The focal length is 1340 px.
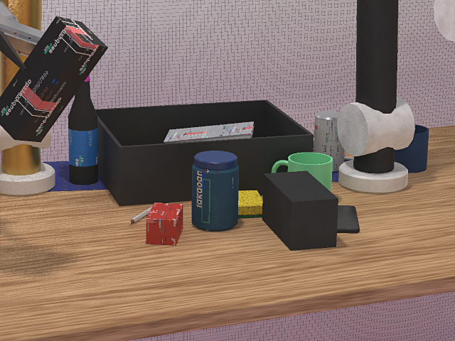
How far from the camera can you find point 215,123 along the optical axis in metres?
2.939

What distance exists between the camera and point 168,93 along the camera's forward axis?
10.874 ft

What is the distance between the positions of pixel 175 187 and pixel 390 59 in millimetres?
502

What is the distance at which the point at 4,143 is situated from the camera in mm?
2648

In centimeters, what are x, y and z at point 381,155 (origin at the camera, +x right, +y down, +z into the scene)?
(31.4, -3.1, 272.5)

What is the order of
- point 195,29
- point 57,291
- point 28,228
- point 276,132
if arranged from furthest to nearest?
point 195,29, point 276,132, point 28,228, point 57,291

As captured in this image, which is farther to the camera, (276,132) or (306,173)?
(276,132)

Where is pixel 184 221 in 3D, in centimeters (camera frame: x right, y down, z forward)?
(-8.2, 9.7, 254.1)

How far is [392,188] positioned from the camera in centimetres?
272.2

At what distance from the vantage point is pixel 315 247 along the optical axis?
2409mm

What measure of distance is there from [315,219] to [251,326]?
49.36 inches

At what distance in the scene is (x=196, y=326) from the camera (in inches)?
83.54

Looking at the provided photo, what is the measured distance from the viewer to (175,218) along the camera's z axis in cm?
240.6

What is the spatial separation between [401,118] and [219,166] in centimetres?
46.5

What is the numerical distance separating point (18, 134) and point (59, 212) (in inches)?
14.65

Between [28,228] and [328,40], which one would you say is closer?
[28,228]

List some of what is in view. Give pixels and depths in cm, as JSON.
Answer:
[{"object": "sponge", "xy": [249, 204], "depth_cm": 255.9}]

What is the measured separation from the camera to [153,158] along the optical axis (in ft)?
8.552
